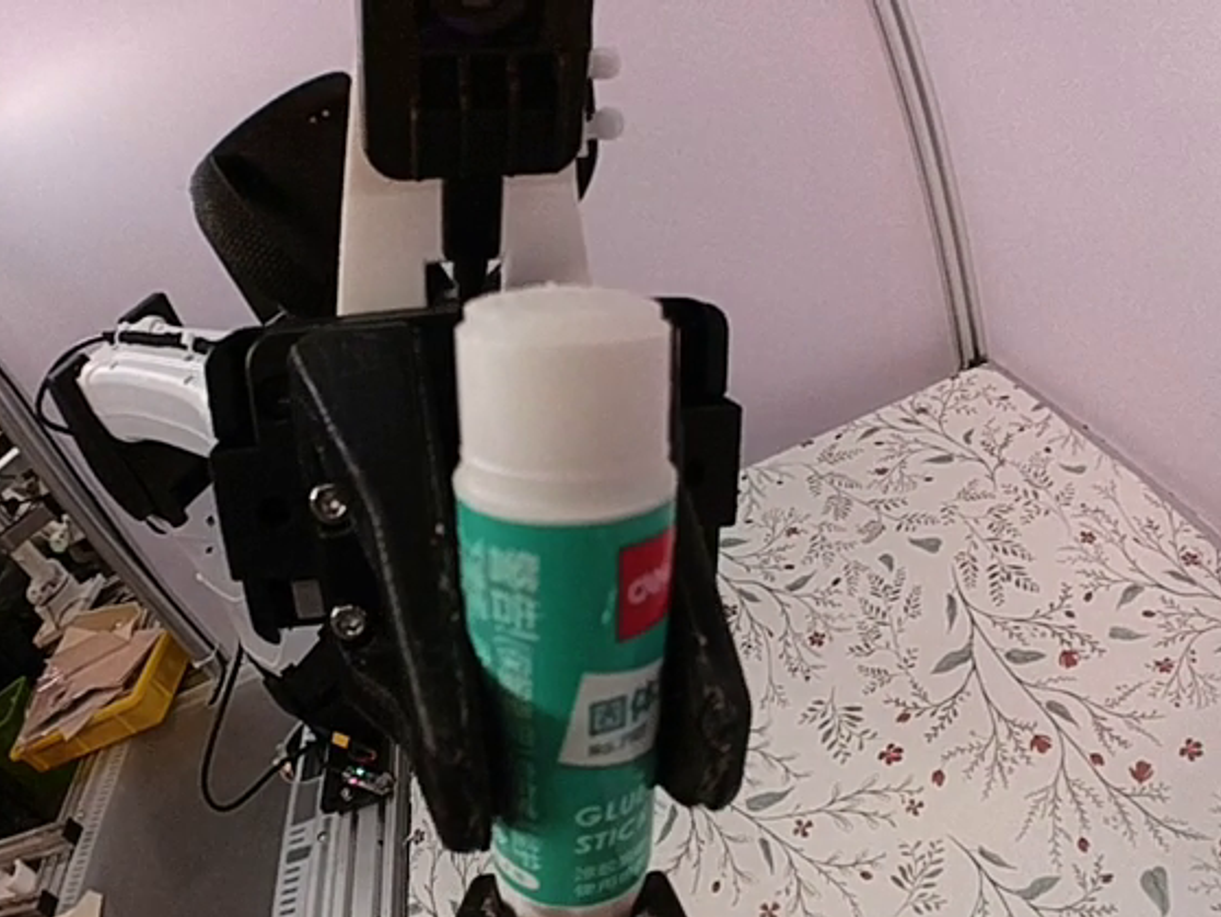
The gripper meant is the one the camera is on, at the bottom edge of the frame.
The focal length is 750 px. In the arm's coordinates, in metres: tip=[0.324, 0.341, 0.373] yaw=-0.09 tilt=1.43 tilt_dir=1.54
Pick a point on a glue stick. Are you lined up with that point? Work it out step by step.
Glue stick: pixel (565, 476)
Going straight down, the gripper lands at: (570, 902)
Error right in the image ≈ 0.025 m
Error up in the image ≈ 0.002 m
Image right, in the arm's axes = (cos(yaw), sin(yaw)) = (cos(-0.09), sin(-0.09)) = (0.996, -0.090)
Image up, in the arm's axes = (-sin(yaw), cos(yaw)) = (0.090, 0.996)
Move = error right · image right + error up · image up = 0.025 · (0.996, -0.090) + 0.002 · (0.090, 0.996) = (0.025, 0.000) m
New position = tip + move = (0.324, 0.341) + (0.025, 0.000) = (0.349, 0.341) m
Distance to move = √(0.025² + 0.000²) = 0.025 m
Lined up (within 0.02 m)? 0.025 ≥ 0.02, so no
